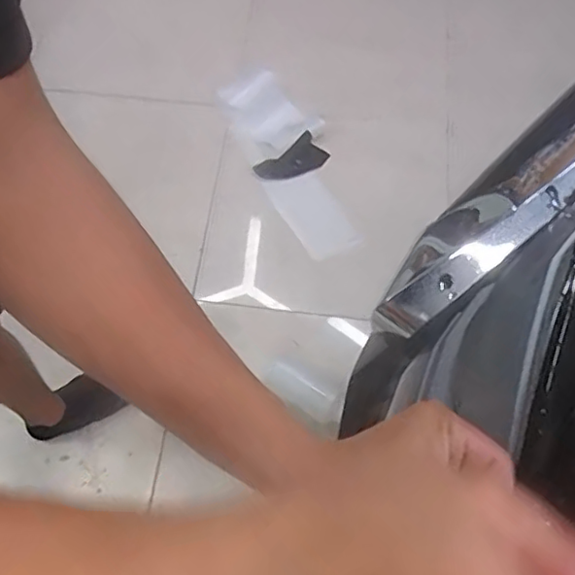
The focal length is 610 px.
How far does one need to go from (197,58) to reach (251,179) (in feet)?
3.321

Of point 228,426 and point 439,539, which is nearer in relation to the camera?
point 439,539

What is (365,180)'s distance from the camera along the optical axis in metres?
1.892

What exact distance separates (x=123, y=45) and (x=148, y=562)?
2.475m

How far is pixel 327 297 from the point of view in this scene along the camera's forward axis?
60.60 inches

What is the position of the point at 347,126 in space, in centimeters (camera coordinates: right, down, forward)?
(19.7, -52.9, 201.9)

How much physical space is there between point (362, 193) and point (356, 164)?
0.416 ft

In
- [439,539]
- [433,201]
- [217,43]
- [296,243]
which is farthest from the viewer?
[217,43]

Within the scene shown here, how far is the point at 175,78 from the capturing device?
2376 millimetres

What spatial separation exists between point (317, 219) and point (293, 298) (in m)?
0.211

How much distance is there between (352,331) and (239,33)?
4.703 feet

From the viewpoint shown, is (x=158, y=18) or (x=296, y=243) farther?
(x=158, y=18)

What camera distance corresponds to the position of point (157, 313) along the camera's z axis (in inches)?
13.52

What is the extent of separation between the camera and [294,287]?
1.524 m

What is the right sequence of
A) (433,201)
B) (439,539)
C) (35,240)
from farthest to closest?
(433,201)
(35,240)
(439,539)

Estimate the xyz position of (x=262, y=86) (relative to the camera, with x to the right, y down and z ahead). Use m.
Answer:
(-0.071, -0.577, 1.763)

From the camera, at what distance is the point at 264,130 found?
169.7 centimetres

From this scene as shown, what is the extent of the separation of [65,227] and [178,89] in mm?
2189

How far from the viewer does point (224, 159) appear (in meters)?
1.661

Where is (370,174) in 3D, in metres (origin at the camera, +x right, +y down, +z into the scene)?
(0.256, -0.349, 1.891)

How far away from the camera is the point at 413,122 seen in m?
1.861

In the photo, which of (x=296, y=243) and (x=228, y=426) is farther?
(x=296, y=243)

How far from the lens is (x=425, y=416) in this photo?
13.66 inches
